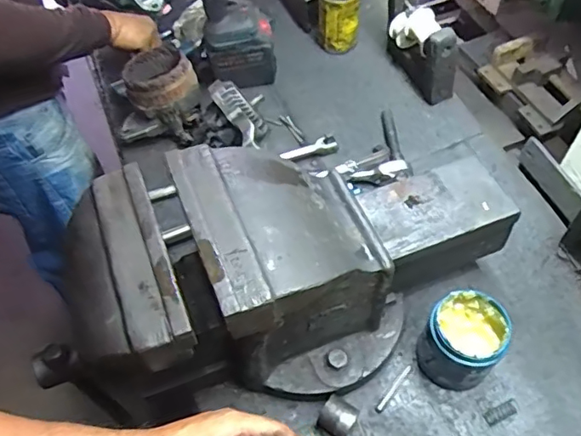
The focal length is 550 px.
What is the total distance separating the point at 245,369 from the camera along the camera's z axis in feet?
2.012

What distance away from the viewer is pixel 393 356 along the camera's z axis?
0.709 meters

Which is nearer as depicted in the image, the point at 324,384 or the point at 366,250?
the point at 366,250

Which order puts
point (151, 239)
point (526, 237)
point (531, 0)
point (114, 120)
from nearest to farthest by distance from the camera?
point (151, 239), point (526, 237), point (114, 120), point (531, 0)

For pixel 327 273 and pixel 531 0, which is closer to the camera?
pixel 327 273

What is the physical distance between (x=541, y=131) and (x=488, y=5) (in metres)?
0.502

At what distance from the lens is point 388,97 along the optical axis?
38.95 inches

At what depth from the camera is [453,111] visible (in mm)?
947

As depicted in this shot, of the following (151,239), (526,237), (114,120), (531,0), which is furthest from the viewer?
(531,0)

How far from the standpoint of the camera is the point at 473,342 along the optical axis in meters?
0.654

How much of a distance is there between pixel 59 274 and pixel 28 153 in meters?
0.384

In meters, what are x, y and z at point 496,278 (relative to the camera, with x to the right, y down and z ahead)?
(0.294, 0.086, 0.785)

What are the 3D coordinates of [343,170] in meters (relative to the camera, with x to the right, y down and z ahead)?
(0.081, -0.073, 0.846)

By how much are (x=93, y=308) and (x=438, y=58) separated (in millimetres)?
655

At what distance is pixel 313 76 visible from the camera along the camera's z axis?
103.4 centimetres

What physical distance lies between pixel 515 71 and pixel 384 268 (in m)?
0.778

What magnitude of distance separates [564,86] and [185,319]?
99.1 centimetres

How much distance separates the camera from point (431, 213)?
2.169 feet

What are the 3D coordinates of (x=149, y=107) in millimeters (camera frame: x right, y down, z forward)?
(-230, -180, 906)

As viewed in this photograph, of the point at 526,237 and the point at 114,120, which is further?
the point at 114,120

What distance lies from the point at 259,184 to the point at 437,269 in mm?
282

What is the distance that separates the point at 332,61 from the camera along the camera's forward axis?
1049 millimetres

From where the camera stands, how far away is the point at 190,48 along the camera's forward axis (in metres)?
1.045
